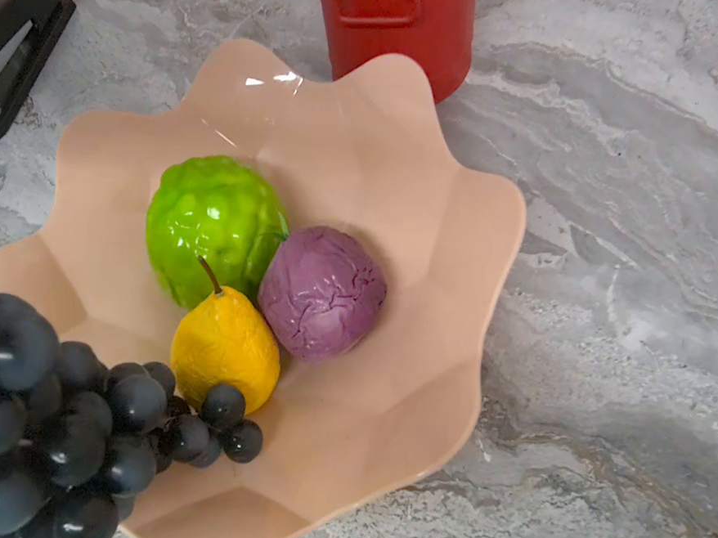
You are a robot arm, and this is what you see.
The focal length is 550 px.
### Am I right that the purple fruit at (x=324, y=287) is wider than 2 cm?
yes

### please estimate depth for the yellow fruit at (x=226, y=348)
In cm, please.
The yellow fruit at (x=226, y=348) sits 23.6 cm from the camera.

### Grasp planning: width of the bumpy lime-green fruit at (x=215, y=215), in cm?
The real width of the bumpy lime-green fruit at (x=215, y=215) is roughly 6.5 cm.

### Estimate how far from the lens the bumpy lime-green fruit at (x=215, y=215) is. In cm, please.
From the lens, the bumpy lime-green fruit at (x=215, y=215) is about 24.6 cm away.

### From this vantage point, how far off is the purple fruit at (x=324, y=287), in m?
The camera sees the purple fruit at (x=324, y=287) at a depth of 0.236 m.

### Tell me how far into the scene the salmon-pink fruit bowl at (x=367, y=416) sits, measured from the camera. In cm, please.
The salmon-pink fruit bowl at (x=367, y=416) is at a depth of 24.0 cm.

